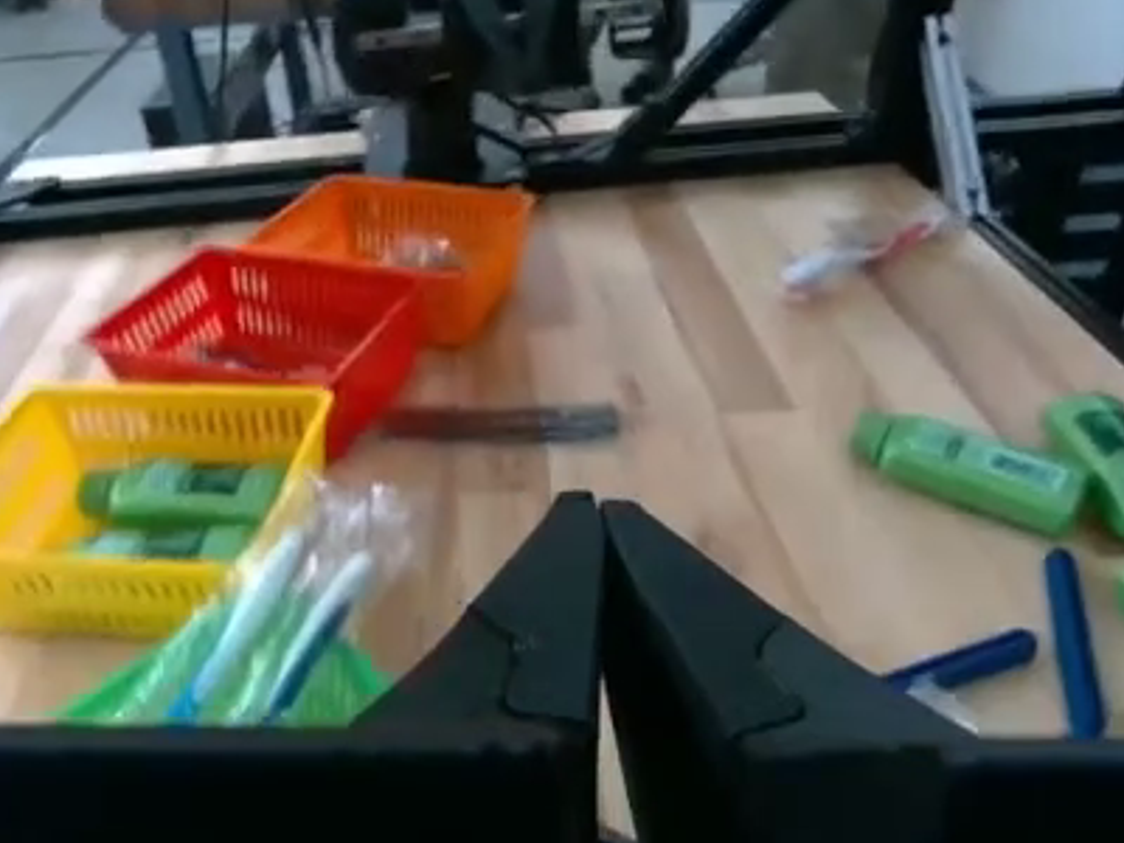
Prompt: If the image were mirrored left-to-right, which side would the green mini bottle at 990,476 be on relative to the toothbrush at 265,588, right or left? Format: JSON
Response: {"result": "left"}

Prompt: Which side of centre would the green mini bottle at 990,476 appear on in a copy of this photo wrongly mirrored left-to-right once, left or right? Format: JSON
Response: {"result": "left"}

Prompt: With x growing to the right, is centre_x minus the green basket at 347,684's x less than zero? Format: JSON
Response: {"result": "no"}

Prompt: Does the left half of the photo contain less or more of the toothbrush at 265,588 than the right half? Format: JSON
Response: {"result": "more"}

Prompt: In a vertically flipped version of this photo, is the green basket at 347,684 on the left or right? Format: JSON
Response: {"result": "left"}

